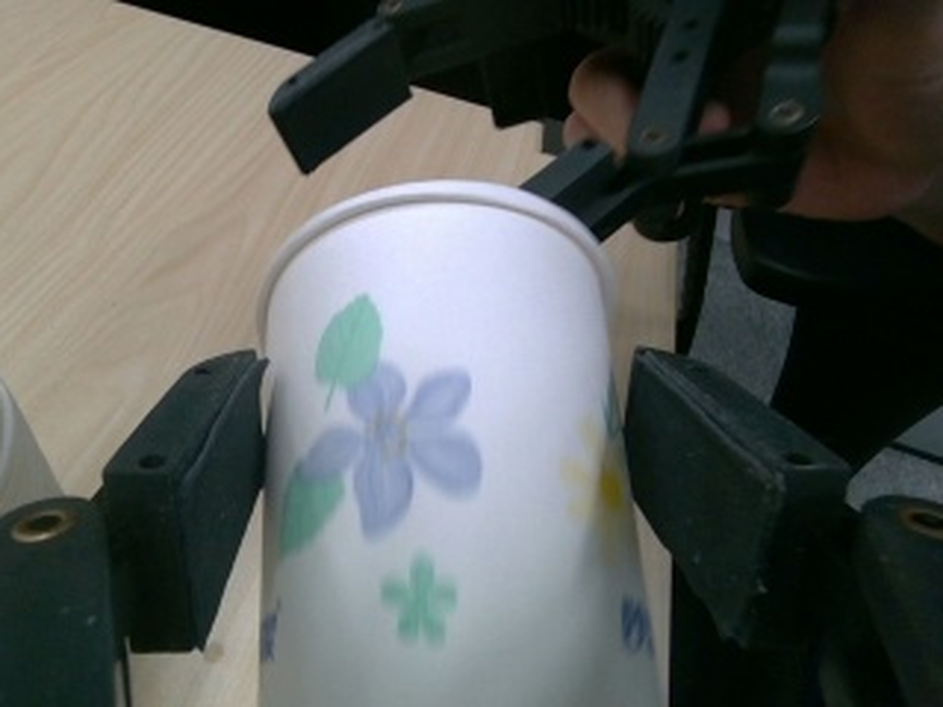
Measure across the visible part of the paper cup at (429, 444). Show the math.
True size ≈ 4.6 cm
Edge pixels: (269, 444), (620, 444)
Size in pixels = 620 − 269 = 351 px
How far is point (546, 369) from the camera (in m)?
0.080
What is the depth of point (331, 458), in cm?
7.6
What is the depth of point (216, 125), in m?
0.400
